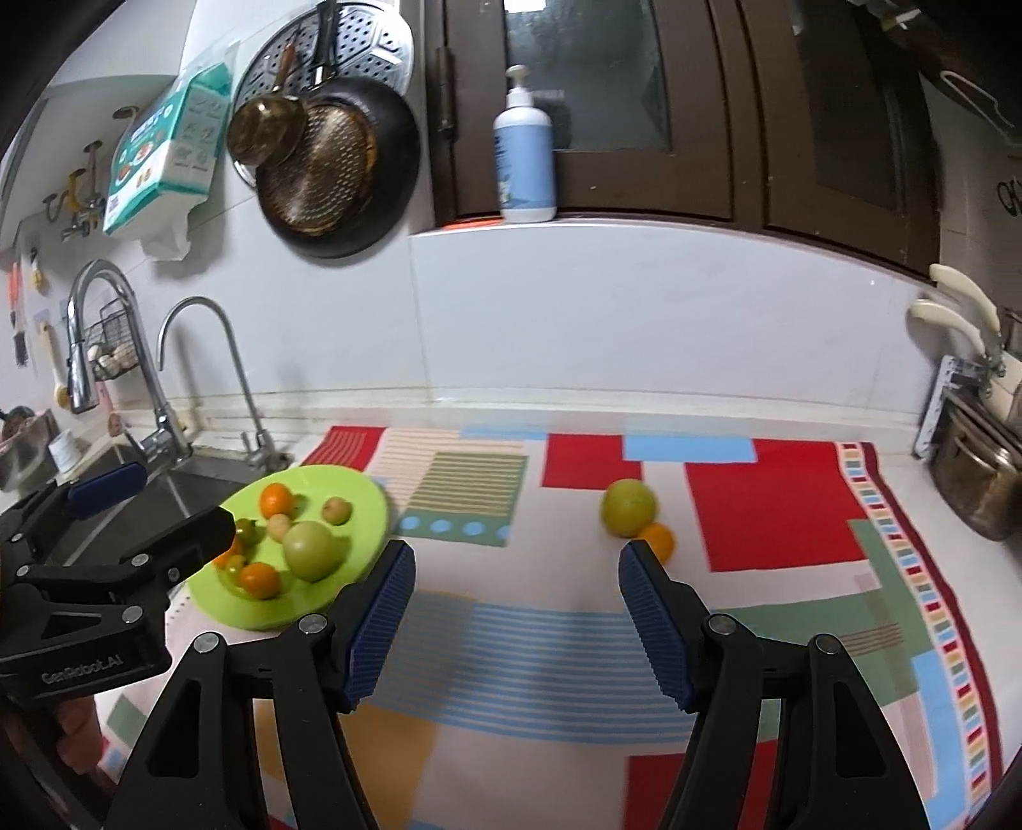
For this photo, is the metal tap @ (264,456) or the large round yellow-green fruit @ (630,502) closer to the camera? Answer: The large round yellow-green fruit, it seems.
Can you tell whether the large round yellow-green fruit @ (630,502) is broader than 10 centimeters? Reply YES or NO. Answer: NO
